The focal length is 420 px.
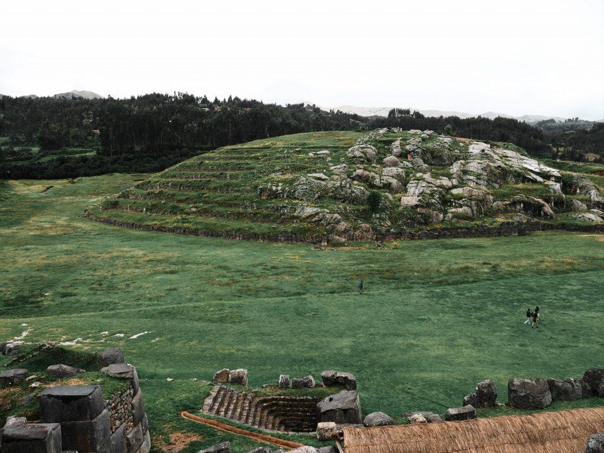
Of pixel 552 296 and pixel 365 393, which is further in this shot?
pixel 552 296

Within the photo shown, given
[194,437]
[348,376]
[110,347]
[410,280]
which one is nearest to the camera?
[194,437]

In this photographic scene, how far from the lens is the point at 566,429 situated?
14117mm

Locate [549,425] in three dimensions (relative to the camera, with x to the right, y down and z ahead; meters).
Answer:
(8.35, 6.71, 14.12)

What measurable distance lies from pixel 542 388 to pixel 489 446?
19.7ft

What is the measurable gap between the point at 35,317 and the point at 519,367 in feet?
111

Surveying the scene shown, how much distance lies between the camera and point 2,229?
222ft

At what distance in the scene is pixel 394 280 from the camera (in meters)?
41.5

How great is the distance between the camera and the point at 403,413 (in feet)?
57.0

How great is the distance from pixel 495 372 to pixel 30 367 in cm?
2301

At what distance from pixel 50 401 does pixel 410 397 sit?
15.0 metres

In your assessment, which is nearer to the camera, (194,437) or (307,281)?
(194,437)

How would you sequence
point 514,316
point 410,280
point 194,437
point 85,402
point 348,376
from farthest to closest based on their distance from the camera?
point 410,280
point 514,316
point 348,376
point 194,437
point 85,402

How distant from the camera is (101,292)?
38406 millimetres

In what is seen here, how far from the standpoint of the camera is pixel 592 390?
18.7m

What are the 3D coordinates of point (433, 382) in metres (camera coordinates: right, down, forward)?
(6.77, 8.02, 21.47)

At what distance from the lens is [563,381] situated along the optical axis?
18.6m

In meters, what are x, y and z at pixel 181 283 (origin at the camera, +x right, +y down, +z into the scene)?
(-11.76, 5.55, 40.97)

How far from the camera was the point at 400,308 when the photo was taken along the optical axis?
3375 cm

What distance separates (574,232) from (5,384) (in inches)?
3025

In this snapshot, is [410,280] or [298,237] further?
[298,237]

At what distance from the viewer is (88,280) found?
4184 centimetres

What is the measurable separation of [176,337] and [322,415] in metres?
14.1
